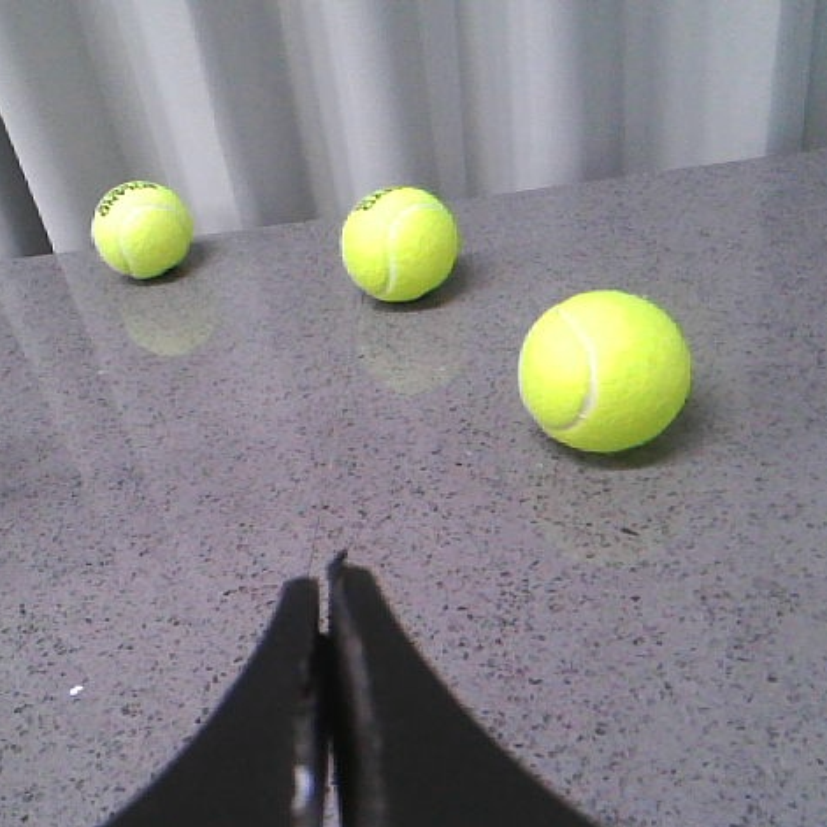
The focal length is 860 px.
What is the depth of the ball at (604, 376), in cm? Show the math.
Actual span ≈ 6.5 cm
Opposite edges: (604, 290), (604, 452)
Apparent span = 452 - 290 = 162 px
Distance from the camera = focal length * actual span / apparent span = 860 * 6.5 / 162 = 34.5 cm
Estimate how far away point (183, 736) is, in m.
0.289
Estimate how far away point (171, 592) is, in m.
0.347
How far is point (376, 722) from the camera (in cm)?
7.8
